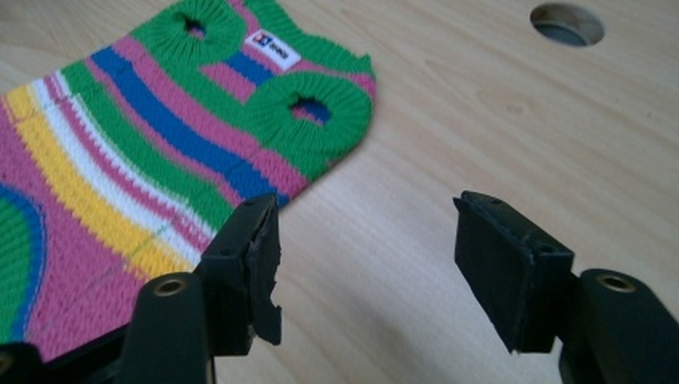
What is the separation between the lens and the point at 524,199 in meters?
0.175

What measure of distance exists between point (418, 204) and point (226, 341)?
123 millimetres

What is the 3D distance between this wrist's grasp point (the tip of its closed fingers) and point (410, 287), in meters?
0.059

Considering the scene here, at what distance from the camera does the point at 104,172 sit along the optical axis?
17.6 cm

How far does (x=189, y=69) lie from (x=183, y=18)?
4.8cm

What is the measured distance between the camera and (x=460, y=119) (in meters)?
0.199

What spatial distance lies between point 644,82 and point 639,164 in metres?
0.064

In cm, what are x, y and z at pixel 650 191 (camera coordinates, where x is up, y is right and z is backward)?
(0.1, 16.0, -17.6)

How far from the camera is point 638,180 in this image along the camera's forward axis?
0.587 feet

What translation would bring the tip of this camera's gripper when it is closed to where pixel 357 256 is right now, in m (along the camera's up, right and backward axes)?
(-0.021, 0.000, -0.049)

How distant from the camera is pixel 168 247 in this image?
158 mm

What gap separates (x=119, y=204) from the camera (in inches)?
6.61

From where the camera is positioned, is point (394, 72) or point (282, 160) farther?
point (394, 72)

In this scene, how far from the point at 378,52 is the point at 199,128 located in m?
0.123

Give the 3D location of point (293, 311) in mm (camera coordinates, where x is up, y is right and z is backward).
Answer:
(-51, -19, -149)

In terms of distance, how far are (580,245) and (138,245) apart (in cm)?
20.6

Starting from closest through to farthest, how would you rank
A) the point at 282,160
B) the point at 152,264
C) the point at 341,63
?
the point at 152,264, the point at 282,160, the point at 341,63

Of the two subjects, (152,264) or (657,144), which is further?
(657,144)

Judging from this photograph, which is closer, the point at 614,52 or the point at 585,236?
the point at 585,236

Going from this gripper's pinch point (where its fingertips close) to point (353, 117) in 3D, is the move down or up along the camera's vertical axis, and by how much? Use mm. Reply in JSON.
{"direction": "up", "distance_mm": 50}

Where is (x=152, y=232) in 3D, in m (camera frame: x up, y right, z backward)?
(-0.019, -0.086, -0.161)

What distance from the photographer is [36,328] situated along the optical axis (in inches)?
5.54

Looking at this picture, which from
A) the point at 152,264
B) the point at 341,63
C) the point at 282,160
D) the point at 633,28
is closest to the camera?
the point at 152,264

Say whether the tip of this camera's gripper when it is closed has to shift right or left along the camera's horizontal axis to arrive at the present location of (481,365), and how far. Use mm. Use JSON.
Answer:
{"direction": "right", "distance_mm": 49}

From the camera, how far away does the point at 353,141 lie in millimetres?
187

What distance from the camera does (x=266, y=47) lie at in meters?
0.218
